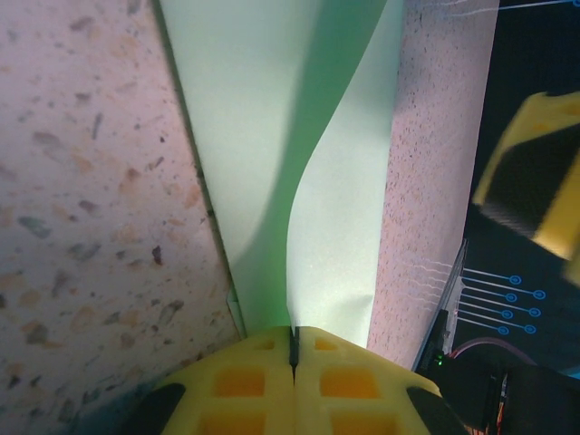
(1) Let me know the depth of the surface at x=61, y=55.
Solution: 43 mm.
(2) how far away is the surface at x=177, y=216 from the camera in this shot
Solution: 64 mm.
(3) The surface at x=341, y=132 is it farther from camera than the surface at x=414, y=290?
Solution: Nope.
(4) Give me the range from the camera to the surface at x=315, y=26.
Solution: 89 mm.
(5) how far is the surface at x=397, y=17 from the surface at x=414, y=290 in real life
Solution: 204 mm.
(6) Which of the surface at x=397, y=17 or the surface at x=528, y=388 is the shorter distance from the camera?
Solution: The surface at x=397, y=17.
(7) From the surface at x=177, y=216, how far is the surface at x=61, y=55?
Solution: 29 mm.
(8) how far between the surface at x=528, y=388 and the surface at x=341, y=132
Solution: 360 mm.
